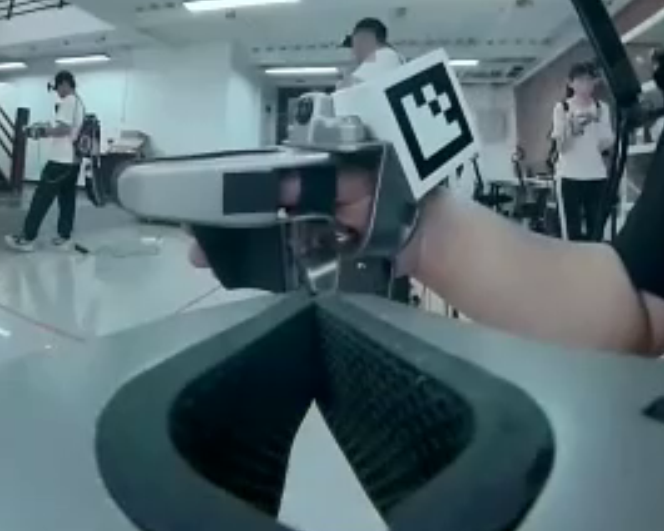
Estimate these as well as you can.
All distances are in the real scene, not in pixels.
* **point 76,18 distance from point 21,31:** 120cm
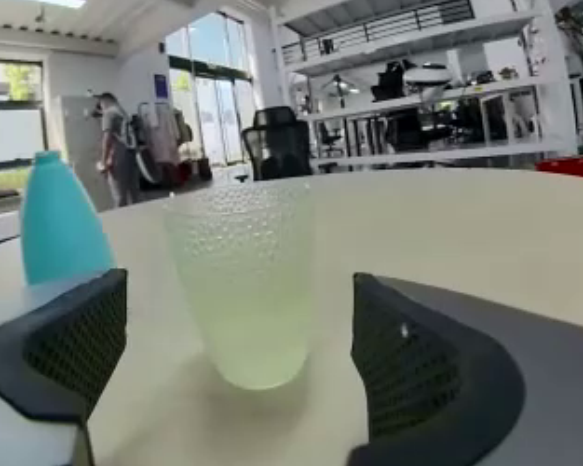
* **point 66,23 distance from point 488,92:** 490cm
